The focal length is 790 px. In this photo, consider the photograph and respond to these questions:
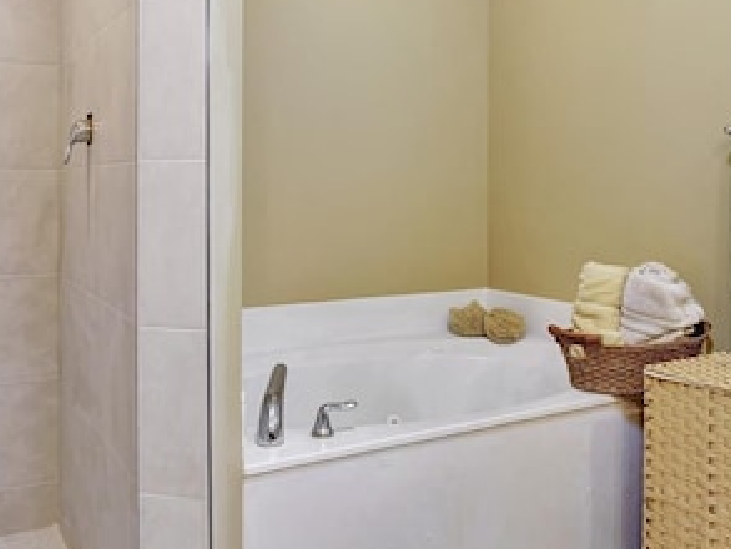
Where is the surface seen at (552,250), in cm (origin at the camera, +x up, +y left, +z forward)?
(9, -70, 291)

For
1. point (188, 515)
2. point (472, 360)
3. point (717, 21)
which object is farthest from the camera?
point (472, 360)

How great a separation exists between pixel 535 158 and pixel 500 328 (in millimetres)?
660

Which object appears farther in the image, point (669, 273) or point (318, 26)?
point (318, 26)

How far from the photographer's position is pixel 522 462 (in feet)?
6.43

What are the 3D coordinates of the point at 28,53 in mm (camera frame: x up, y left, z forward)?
(676, 1023, 2448)

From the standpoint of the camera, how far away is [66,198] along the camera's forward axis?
2341mm

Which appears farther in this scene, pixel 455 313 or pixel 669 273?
pixel 455 313

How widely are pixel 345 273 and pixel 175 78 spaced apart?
154 centimetres

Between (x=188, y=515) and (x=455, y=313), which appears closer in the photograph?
(x=188, y=515)

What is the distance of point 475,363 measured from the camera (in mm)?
2775

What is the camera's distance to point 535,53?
2.94 metres

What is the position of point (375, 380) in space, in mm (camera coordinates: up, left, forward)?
(-366, -39, 2744)

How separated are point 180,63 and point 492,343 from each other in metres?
1.80

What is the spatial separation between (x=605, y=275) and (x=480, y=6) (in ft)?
4.44

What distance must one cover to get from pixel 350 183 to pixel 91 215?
1174 mm

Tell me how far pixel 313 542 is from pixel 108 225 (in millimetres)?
814

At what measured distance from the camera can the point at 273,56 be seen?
9.00 feet

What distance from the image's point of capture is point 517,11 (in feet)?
9.89

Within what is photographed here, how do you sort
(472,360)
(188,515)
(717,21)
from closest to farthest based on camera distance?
(188,515)
(717,21)
(472,360)

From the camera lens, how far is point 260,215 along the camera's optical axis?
9.07ft

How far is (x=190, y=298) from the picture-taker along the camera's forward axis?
1479 mm

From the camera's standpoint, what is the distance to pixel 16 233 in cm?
247
